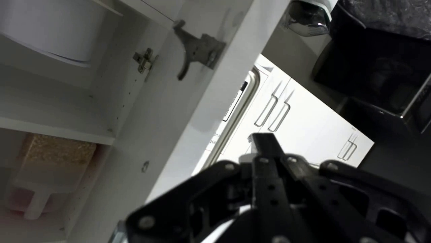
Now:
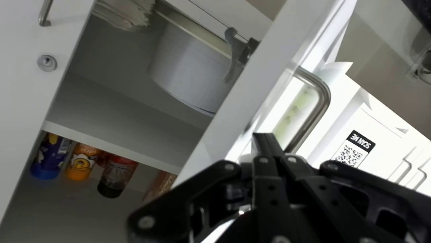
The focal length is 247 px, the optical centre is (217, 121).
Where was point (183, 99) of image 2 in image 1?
[30, 44]
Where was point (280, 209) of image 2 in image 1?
on the gripper
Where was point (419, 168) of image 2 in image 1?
[285, 101]
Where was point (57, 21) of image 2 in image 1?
out of view
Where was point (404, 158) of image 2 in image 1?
[273, 94]
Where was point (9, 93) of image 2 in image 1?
out of view
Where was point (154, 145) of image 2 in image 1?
[3, 104]
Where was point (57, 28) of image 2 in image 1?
out of view
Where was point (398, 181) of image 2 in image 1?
[270, 114]
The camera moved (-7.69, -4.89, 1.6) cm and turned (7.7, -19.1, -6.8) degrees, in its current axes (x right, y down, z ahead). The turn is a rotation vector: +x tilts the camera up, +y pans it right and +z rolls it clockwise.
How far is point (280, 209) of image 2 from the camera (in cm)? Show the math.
Match in image 1: it moves with the camera, so can't triangulate
Depth ≈ 8.5 cm
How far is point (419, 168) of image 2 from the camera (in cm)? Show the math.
Match in image 1: (285, 101)
Lens distortion: small
Corrected for the turn = (285, 101) rotated by (-7.7, 19.1, 6.8) degrees = (387, 149)
Disparity in x = 387 − 419 = -32 px
Pixels from centre = 387 − 217 = 170 px
Depth = (focal length × move right − pixels from centre × move ahead) ÷ disparity = (247 × (-7.69) − 170 × 1.6) ÷ (-32) = (-1899.43 − 272) ÷ (-32) = -2171.43 ÷ (-32) = 67.9 cm
